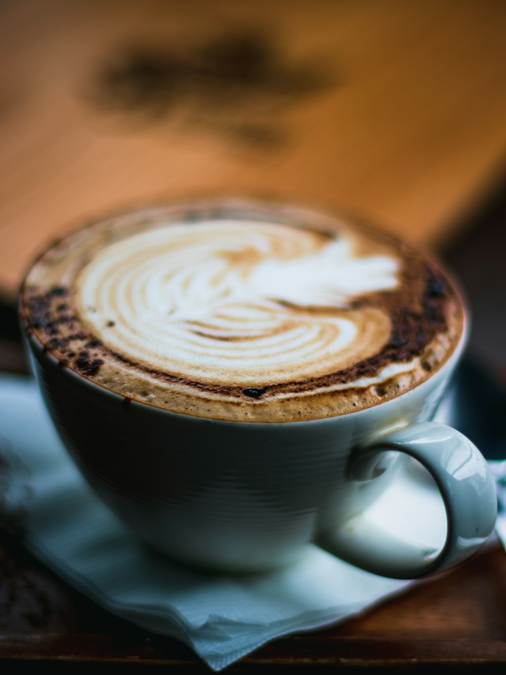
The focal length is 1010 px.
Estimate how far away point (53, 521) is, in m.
0.26
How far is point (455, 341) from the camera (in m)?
0.24
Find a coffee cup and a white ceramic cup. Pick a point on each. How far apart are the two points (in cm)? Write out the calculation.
Coffee cup: pixel (256, 381), depth ≈ 21.8 cm
White ceramic cup: pixel (272, 476), depth ≈ 21.3 cm
Difference across the image ≈ 2.0 cm
Depth difference = 21.8 - 21.3 = 0.5 cm
Straight-line distance = √(difference across the image² + depth difference²) = √(2.0² + 0.5²) = 2.1 cm
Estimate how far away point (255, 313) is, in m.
0.24
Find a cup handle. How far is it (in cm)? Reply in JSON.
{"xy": [454, 491], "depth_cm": 20.7}
